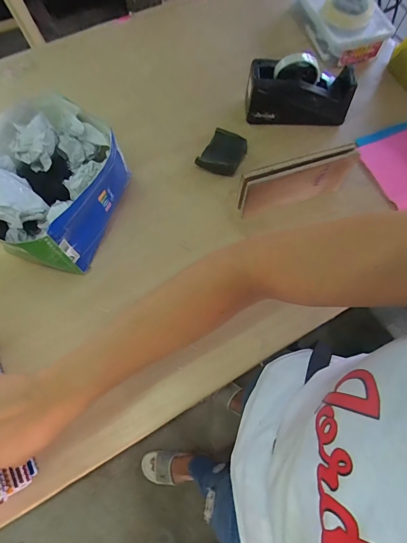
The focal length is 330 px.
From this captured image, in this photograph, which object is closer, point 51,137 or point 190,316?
point 190,316

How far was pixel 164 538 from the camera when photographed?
4.045 feet

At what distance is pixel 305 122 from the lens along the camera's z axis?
0.724 metres

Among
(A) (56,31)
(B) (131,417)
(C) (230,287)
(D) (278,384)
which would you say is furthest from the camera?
(A) (56,31)

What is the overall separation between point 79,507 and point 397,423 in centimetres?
143.1

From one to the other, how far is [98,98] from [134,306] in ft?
2.228

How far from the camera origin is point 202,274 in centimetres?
29.3

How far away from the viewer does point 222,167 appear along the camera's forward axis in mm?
641

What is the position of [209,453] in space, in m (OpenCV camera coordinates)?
(0.025, 0.709, 1.303)

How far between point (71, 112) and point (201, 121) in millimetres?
256

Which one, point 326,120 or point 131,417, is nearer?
point 131,417

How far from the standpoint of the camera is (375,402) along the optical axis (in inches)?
8.17

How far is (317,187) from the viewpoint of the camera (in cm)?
61.0

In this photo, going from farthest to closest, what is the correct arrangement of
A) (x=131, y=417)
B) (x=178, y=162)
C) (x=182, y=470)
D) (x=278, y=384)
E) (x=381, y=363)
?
(x=182, y=470) → (x=178, y=162) → (x=131, y=417) → (x=278, y=384) → (x=381, y=363)

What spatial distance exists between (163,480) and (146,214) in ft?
3.527

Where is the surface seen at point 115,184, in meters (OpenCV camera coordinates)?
(-0.145, -0.143, 0.550)

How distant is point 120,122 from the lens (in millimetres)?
812

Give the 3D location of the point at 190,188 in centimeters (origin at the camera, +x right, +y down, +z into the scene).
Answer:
(-2.5, -15.6, 63.1)

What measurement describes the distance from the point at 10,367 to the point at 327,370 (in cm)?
45.9

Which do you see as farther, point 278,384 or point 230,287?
point 278,384

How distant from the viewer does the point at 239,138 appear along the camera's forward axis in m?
0.664

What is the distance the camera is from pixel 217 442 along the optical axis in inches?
51.62

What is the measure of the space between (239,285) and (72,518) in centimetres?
139.8
